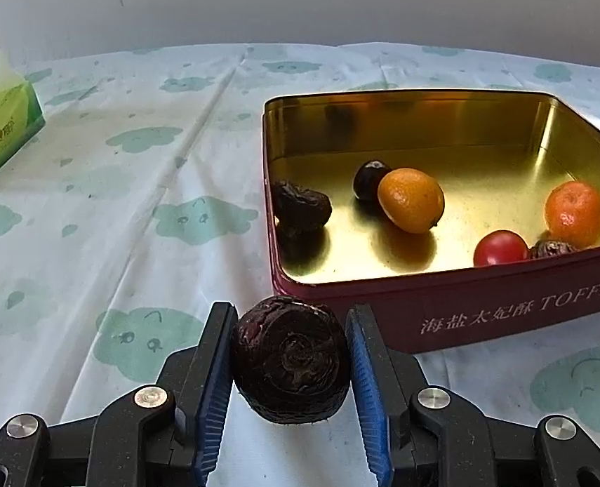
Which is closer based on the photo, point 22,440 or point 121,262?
point 22,440

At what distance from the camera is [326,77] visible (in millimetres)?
438

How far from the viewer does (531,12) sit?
554mm

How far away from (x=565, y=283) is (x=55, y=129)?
44.2cm

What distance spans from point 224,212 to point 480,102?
20.7 cm

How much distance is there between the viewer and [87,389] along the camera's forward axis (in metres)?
0.17

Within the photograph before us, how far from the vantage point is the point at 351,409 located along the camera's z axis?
0.17m

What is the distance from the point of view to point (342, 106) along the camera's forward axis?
0.29 metres

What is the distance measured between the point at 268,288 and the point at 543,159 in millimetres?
250

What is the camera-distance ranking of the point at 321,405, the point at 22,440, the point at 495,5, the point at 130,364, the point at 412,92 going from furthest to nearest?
the point at 495,5
the point at 412,92
the point at 130,364
the point at 321,405
the point at 22,440

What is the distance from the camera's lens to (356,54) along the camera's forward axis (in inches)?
19.30

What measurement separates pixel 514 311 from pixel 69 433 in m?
0.18

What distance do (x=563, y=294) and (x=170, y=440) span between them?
0.586 ft

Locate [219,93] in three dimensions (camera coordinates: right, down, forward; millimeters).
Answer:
(-82, -151, 413)

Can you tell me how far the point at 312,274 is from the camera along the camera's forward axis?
22.8 centimetres

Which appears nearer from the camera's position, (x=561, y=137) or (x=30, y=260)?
(x=30, y=260)

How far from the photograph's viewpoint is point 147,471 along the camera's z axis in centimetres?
6.5

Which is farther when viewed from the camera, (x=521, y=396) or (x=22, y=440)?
(x=521, y=396)

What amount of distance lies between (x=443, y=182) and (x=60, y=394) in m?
0.27

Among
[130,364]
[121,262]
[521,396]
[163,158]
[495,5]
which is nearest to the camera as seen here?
[521,396]

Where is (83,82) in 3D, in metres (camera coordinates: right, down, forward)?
(-0.279, -0.201, 0.475)

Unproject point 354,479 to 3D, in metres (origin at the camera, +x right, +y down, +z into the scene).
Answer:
(0.021, 0.090, 0.145)

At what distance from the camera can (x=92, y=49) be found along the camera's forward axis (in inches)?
26.96
